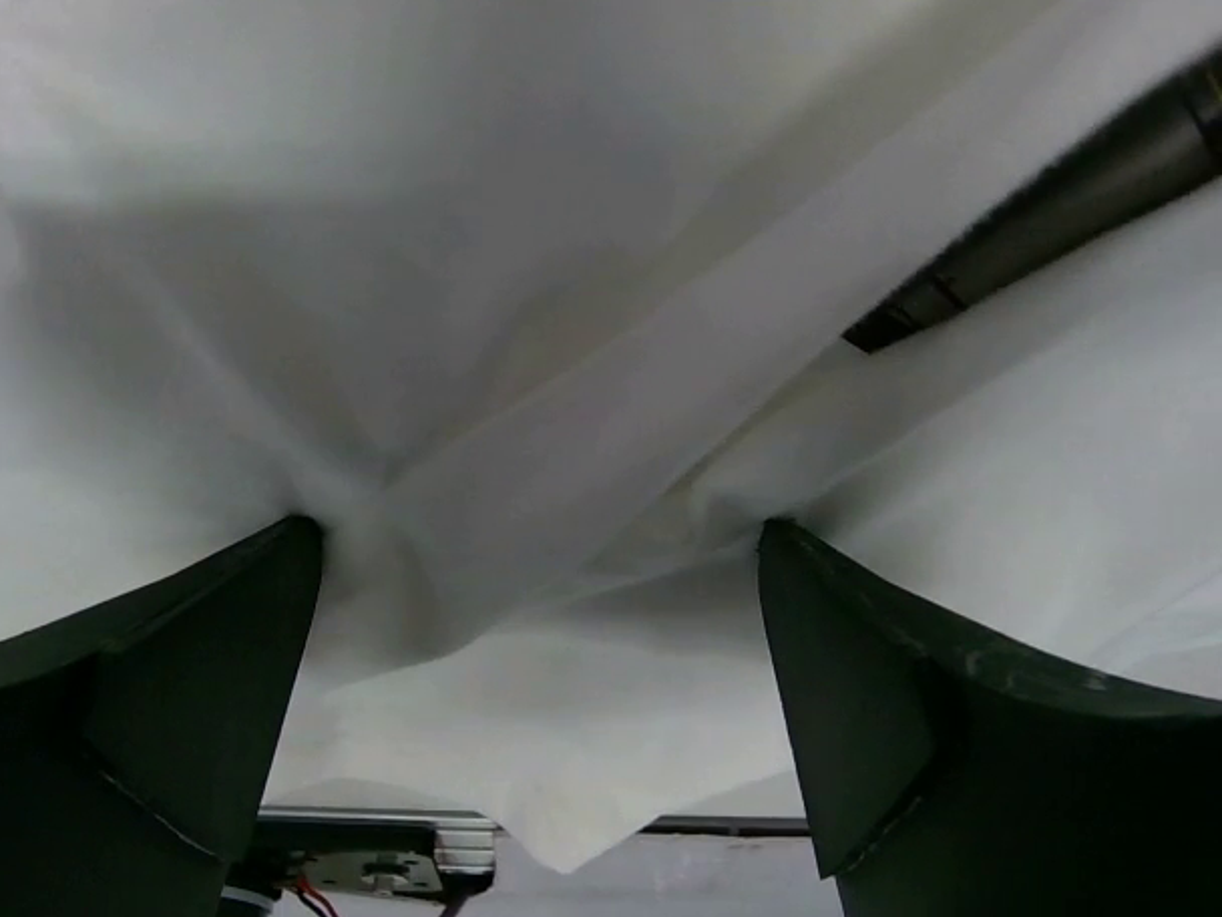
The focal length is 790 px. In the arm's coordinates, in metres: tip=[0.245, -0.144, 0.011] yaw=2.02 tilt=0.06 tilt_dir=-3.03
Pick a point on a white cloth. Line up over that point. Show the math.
White cloth: at (541, 260)
Spot straight below the gripper: (535, 536)
Error right in the picture ≈ 0.003 m
Error up in the picture ≈ 0.064 m
Picture right, in the arm's axes = (cos(yaw), sin(yaw)) = (cos(2.02), sin(2.02)) = (-0.434, 0.901)
Picture up, in the arm's axes = (-sin(yaw), cos(yaw)) = (-0.901, -0.434)
Move = error right * picture right + error up * picture up = 0.003 * (-0.434, 0.901) + 0.064 * (-0.901, -0.434) = (-0.059, -0.025) m
Target = tip + move = (0.245, -0.144) + (-0.059, -0.025) = (0.186, -0.169) m
Distance to move = sqrt((-0.059)^2 + (-0.025)^2) = 0.064 m
Lined up to begin with (within 0.02 m)? 0.064 >= 0.02, so no
